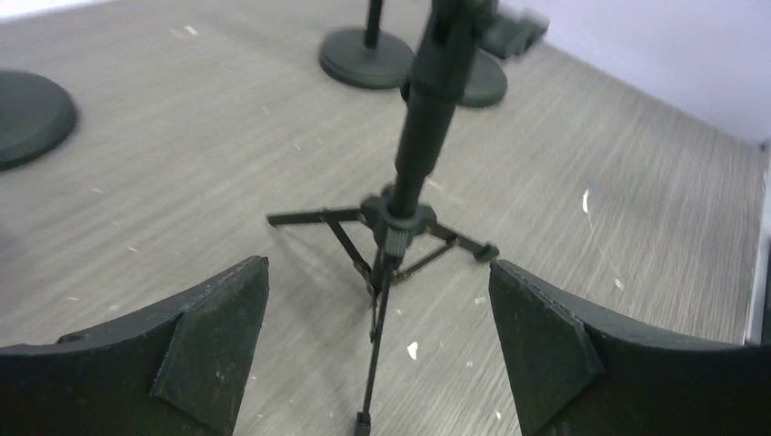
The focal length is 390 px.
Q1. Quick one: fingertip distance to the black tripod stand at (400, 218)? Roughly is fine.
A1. Close to 0.05 meters.

